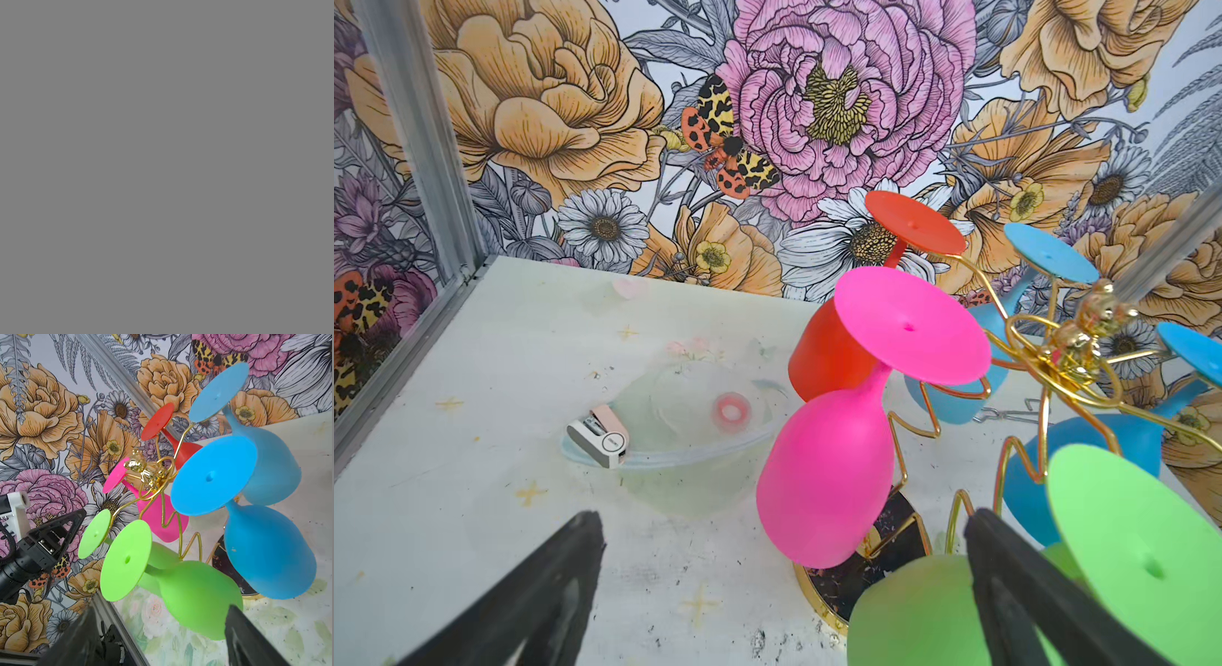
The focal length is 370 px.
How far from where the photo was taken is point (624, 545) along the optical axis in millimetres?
356

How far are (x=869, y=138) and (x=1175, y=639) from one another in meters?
0.549

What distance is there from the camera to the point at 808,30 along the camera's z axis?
0.443 meters

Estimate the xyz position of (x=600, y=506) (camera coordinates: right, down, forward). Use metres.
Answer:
(-0.171, 0.157, 0.373)

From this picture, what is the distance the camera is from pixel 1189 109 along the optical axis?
549 millimetres

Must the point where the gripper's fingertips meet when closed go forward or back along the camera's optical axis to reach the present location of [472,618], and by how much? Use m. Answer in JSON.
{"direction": "back", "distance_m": 0.031}

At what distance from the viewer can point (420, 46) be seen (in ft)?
1.326

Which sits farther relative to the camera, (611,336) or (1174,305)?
(1174,305)

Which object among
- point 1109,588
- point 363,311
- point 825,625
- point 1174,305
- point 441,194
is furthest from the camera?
point 1174,305

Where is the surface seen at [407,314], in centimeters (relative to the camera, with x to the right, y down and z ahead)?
(-47.0, -2.1, 48.6)

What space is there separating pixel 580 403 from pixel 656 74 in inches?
15.07

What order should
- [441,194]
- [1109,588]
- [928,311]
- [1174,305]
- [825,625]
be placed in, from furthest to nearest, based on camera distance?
1. [1174,305]
2. [441,194]
3. [825,625]
4. [928,311]
5. [1109,588]

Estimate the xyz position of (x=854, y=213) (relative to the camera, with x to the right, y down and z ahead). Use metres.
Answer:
(0.125, -0.185, 0.606)

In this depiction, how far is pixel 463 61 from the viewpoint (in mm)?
428

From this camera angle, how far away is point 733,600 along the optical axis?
13.72 inches

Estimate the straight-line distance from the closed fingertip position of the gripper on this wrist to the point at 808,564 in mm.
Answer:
175

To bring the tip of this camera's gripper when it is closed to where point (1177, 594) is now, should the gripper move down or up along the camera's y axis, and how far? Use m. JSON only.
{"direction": "down", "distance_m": 0.027}

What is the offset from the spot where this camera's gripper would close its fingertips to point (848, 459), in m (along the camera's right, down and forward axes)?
(0.037, 0.017, 0.112)

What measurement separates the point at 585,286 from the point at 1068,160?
2.557 feet

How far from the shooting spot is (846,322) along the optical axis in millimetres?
161

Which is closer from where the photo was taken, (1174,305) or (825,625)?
(825,625)

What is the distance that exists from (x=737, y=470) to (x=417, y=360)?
1.225 feet

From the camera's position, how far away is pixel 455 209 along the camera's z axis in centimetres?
50.6

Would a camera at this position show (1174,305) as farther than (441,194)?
Yes

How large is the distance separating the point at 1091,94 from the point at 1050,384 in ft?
1.872

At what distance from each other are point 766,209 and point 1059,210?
1.702 feet

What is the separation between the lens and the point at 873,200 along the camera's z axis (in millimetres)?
260
